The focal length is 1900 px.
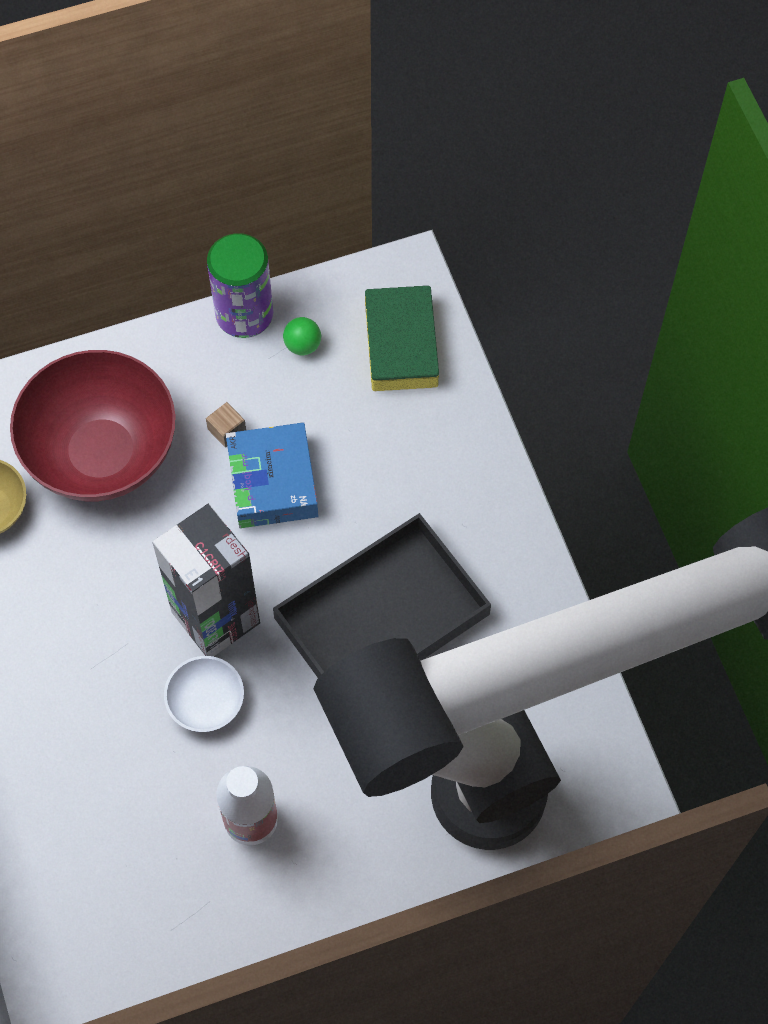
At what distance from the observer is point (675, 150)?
328.6 centimetres

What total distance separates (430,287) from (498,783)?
25.01 inches

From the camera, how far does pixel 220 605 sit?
189.3 centimetres

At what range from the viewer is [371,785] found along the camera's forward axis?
151.6 centimetres

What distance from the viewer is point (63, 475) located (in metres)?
2.070

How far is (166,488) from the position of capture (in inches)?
81.68

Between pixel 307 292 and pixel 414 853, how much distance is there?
662 millimetres

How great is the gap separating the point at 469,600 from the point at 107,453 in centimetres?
43.0

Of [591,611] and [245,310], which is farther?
[245,310]

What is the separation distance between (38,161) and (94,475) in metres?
0.426

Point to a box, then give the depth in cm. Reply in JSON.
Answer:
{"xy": [272, 475], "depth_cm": 204.1}

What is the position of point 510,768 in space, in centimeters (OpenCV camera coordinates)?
(11.7, 23.7, 175.4)

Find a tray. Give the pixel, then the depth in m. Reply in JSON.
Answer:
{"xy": [384, 599], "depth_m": 2.019}

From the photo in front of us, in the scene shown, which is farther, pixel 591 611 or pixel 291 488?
pixel 291 488

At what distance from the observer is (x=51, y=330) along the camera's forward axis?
102.08 inches

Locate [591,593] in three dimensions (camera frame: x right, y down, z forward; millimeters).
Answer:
(322, 126, 2949)

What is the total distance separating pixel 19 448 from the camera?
2035 millimetres

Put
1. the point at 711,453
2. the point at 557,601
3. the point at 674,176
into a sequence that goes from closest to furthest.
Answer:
the point at 557,601, the point at 711,453, the point at 674,176

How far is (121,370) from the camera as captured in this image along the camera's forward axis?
6.839ft
